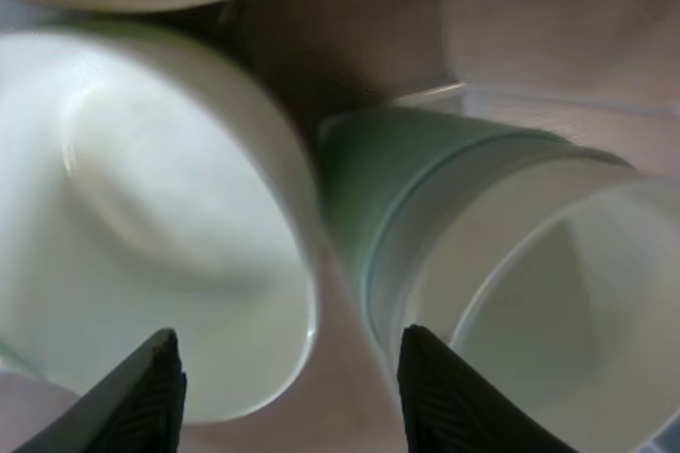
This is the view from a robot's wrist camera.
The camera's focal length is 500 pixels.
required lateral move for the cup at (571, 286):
Right
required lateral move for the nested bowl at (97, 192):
Left
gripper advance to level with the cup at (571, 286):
33 mm
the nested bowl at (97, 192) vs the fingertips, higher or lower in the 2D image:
Higher
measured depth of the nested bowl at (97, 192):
179 mm
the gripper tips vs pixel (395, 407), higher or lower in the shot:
Higher
